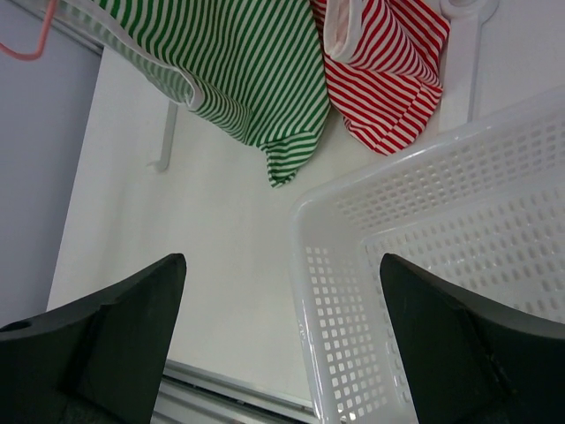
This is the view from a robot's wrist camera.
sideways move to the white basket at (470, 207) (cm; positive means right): 19.2
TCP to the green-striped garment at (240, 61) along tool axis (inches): 12.0
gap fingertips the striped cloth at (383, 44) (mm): 212
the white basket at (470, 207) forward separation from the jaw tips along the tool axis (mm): 153
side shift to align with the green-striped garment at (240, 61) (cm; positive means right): -4.9
